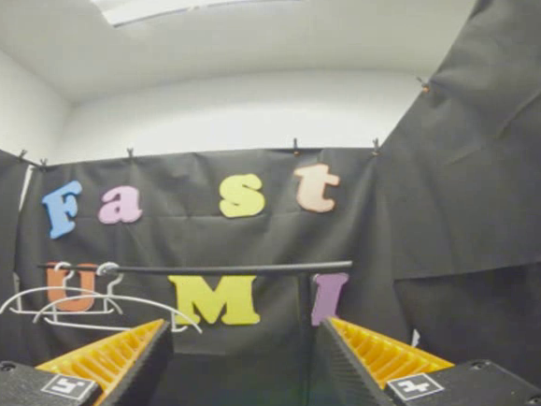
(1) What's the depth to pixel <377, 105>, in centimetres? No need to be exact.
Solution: Around 164 cm.
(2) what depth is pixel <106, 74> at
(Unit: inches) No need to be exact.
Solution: I'd estimate 67 in.
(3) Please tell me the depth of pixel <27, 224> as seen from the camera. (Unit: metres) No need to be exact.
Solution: Roughly 0.87 m from the viewpoint.
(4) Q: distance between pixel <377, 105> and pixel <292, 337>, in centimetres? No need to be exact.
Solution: 160 cm or so.
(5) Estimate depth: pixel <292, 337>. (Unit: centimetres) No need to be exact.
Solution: I'd say 102 cm.
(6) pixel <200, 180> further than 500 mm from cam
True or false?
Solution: true
